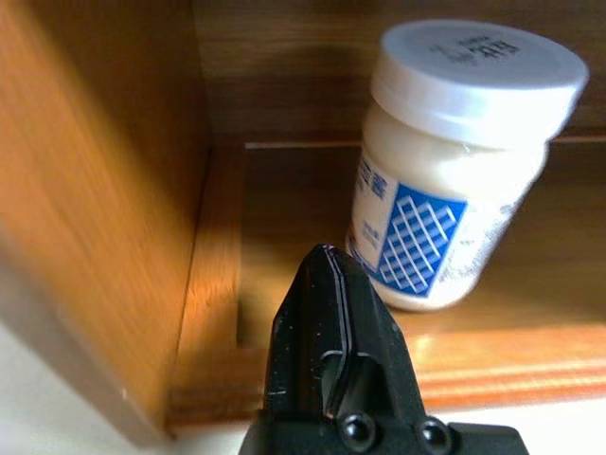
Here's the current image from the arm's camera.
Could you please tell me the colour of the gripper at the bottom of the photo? Black
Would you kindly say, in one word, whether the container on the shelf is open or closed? Closed
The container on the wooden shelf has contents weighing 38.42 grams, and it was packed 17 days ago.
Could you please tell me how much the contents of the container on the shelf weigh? The contents of the container weigh 38.42 grams.
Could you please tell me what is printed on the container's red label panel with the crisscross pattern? That panel is blue, with white crisscross lines.
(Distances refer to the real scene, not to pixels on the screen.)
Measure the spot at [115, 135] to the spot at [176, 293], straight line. 5.9 centimetres
